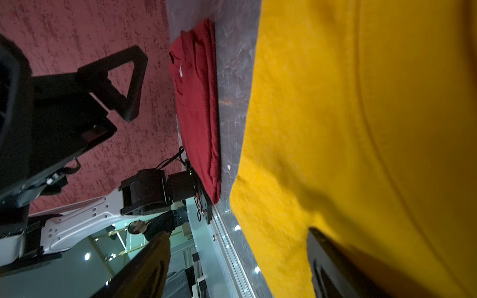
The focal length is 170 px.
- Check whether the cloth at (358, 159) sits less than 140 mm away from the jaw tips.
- yes
